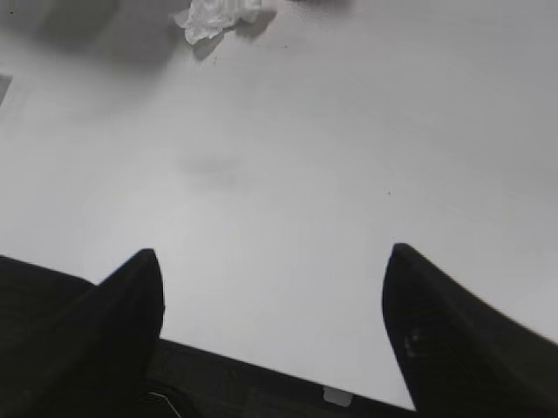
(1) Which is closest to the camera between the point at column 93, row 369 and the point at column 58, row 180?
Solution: the point at column 93, row 369
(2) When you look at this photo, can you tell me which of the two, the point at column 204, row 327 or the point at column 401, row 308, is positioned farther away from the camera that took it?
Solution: the point at column 204, row 327
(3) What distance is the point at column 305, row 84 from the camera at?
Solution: ~397 mm
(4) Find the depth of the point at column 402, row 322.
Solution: ~108 mm
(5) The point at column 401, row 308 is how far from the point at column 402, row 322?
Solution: ~3 mm
